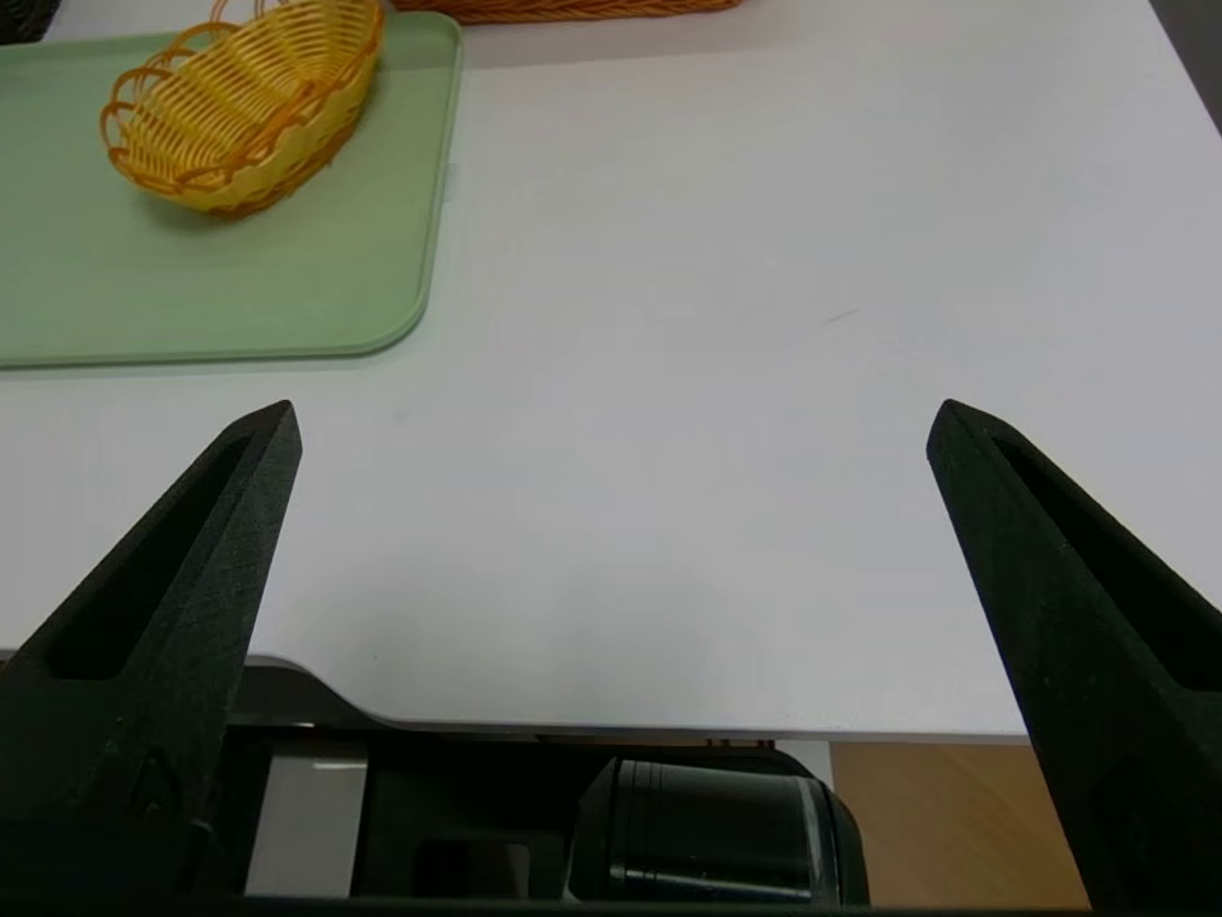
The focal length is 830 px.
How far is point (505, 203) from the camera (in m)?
0.443
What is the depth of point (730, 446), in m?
0.354
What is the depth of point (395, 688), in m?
0.318
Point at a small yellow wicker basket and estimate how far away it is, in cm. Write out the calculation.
Position in the image: (231, 116)
Edge pixels: (103, 108), (362, 108)
Span in pixels = 362 - 103 = 259 px
Actual span ≈ 13.4 cm
Distance = focal length × actual span / span in pixels = 830 × 13.4 / 259 = 42.9 cm
